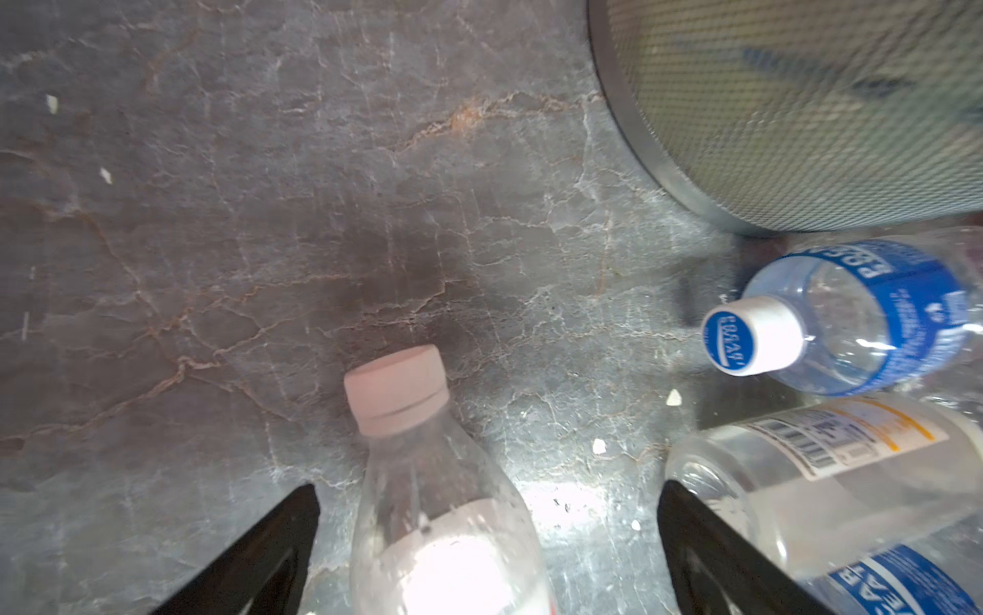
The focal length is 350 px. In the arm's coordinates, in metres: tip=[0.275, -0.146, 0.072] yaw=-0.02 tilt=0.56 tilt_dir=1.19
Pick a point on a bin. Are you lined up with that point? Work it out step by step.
Bin: pixel (797, 106)
Spot straight below the gripper: (455, 435)
Error right in the picture: about 0.106 m
Error up in the picture: about 0.113 m
Picture right, in the arm's axes = (cos(yaw), sin(yaw)) = (cos(-0.02), sin(-0.02)) = (1.000, -0.020)
Picture up, in the arm's axes = (-sin(yaw), cos(yaw)) = (0.020, 1.000)
Move = error right * picture right + error up * picture up = 0.106 * (1.000, -0.020) + 0.113 * (0.020, 1.000) = (0.108, 0.111) m
Target = tip + move = (0.275, -0.146) + (0.108, 0.111) = (0.383, -0.035) m
Distance to move = sqrt(0.108^2 + 0.111^2) = 0.155 m
Lined up (within 0.02 m)? 0.155 >= 0.02, so no
